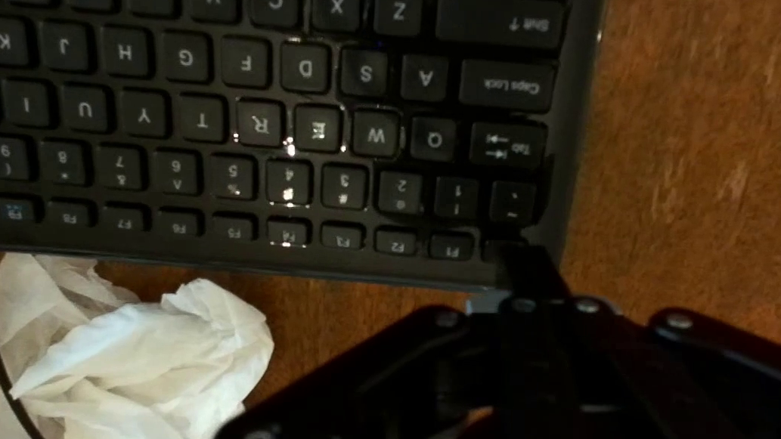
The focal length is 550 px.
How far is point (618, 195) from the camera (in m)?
0.209
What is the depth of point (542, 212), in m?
0.189
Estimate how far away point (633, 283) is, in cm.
22.4
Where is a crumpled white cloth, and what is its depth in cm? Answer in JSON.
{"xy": [115, 369], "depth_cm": 21.9}
